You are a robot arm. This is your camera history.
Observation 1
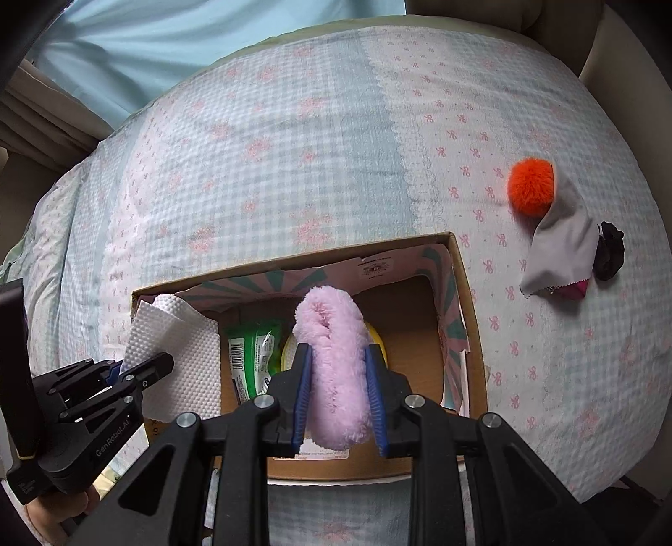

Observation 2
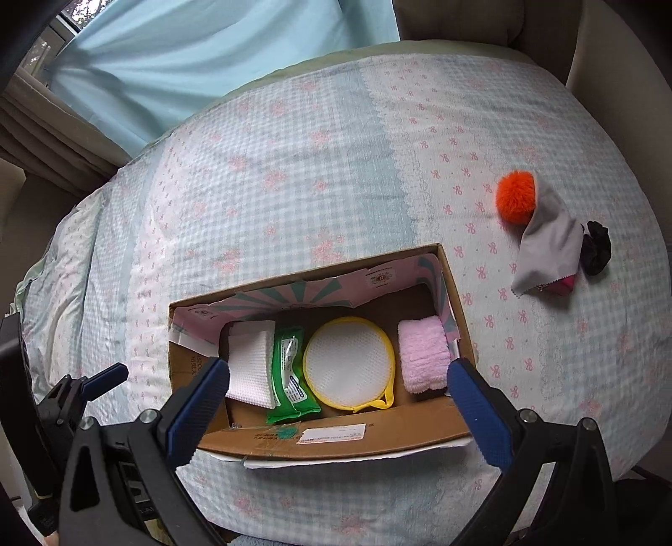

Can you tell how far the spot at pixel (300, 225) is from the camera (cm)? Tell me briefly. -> It's roughly 36.8 centimeters from the lens.
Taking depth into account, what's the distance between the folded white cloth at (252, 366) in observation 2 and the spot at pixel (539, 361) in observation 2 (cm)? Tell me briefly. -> 35.8 centimeters or so.
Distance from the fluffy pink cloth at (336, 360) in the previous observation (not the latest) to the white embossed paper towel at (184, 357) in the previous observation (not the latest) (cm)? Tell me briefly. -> Best guess: 15.8 centimeters.
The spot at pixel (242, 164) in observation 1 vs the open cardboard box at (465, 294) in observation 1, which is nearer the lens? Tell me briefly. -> The open cardboard box at (465, 294) in observation 1.
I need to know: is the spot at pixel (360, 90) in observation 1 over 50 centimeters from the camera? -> Nope.
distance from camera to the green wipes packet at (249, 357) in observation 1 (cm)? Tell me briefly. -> That's 24.5 centimeters.
